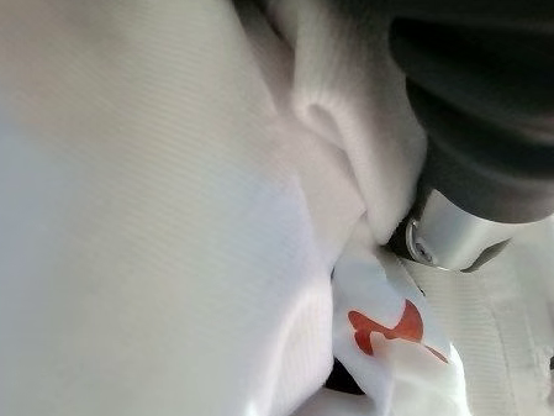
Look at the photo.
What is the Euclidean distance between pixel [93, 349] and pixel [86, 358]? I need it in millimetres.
2

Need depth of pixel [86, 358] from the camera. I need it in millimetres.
84

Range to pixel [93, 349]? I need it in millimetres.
84

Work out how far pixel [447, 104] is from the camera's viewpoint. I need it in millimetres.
67

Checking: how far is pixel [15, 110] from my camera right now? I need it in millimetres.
84

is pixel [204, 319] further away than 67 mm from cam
Yes.

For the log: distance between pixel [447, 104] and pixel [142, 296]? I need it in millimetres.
72

